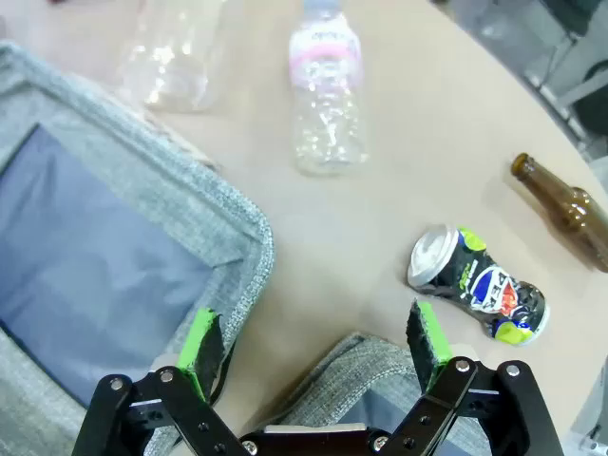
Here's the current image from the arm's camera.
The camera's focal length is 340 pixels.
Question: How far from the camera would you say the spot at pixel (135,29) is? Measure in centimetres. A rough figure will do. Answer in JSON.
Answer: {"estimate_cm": 27}

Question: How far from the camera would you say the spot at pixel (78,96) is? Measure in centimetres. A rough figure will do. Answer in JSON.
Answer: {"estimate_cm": 18}

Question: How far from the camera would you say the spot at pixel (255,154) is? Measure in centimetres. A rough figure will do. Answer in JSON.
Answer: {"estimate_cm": 27}

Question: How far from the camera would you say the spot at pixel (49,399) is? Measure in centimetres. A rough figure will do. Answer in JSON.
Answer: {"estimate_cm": 20}

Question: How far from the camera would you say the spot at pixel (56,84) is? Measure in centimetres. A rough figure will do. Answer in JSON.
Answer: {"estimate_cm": 18}

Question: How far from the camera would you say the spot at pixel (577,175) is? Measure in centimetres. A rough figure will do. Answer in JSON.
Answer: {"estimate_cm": 33}

